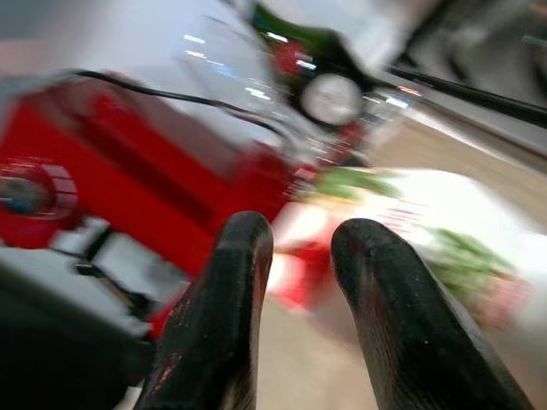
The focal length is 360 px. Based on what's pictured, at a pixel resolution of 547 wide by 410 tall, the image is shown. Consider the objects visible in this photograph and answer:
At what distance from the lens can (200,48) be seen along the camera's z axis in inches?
13.95

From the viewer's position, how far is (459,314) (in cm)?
6.2

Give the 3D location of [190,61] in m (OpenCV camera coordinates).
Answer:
(-0.084, -0.145, 0.360)

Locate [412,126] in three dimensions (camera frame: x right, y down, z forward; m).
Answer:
(0.115, -0.065, 0.294)

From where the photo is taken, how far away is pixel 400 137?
0.300 m

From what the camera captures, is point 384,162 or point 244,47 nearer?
point 384,162

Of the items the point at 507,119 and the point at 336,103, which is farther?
the point at 336,103

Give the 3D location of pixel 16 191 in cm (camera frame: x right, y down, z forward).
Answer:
(-24.1, -1.3, 33.7)

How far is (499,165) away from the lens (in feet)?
0.629

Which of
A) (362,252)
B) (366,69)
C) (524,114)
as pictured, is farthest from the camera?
(366,69)

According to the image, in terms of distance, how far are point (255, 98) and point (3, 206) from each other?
27.0cm

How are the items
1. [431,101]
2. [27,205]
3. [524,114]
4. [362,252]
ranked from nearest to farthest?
1. [362,252]
2. [524,114]
3. [431,101]
4. [27,205]

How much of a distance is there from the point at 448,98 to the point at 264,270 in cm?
23.9

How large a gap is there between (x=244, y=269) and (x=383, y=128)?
298 millimetres

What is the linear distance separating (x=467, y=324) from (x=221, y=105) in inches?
14.49

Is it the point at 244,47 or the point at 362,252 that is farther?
the point at 244,47

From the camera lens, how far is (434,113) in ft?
0.900

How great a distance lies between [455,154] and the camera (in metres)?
0.227

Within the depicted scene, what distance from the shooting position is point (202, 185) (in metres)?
0.385

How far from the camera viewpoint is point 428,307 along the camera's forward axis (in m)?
0.061

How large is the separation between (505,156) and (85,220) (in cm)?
39.3

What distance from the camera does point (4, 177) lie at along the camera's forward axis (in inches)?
13.10

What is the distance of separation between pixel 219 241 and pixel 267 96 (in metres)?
0.329
